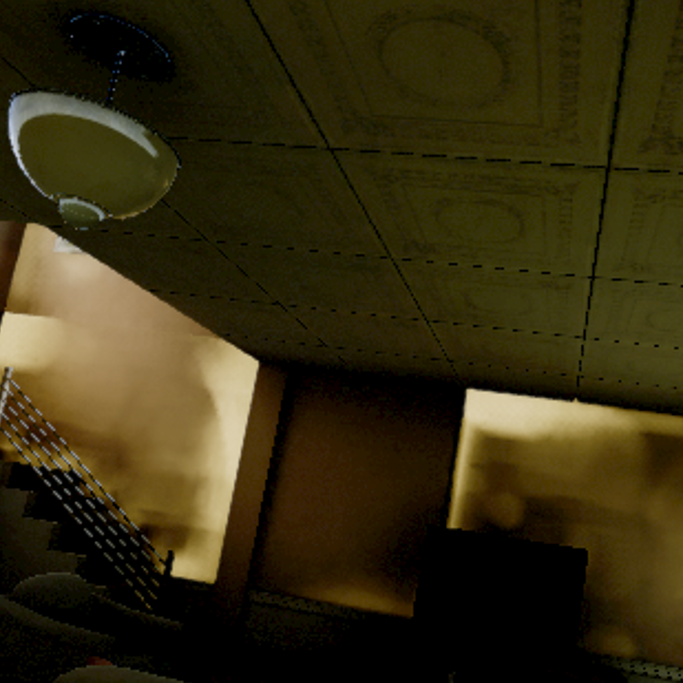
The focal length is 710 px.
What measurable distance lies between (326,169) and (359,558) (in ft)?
13.9

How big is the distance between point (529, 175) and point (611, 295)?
1.18m

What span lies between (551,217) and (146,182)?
59.6 inches

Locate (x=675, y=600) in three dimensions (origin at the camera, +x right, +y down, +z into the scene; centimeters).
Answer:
(277, 214, 531)

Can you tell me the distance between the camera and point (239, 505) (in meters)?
6.63

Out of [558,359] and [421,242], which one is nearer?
[421,242]

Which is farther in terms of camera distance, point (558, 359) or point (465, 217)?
point (558, 359)

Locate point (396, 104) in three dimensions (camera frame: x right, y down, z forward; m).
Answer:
(0.20, -0.74, 2.36)

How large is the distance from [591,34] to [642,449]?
469 centimetres

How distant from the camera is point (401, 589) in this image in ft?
19.7

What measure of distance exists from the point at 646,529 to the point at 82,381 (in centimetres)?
559

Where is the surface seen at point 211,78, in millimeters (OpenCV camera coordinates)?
(-390, -821, 2479)

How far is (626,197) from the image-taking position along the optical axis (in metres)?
2.55

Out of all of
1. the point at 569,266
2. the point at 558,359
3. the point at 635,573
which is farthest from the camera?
the point at 635,573

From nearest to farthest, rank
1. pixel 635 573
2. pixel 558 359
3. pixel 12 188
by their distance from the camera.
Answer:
pixel 12 188 < pixel 558 359 < pixel 635 573

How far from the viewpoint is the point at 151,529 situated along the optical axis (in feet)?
22.5

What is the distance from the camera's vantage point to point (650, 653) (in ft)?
17.2

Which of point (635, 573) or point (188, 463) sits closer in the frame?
point (635, 573)

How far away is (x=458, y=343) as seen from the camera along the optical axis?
4.93 metres

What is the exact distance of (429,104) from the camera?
7.58ft

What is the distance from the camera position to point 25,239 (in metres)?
8.21

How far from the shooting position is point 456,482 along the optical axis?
6137 millimetres

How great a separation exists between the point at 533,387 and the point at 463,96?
3.94m
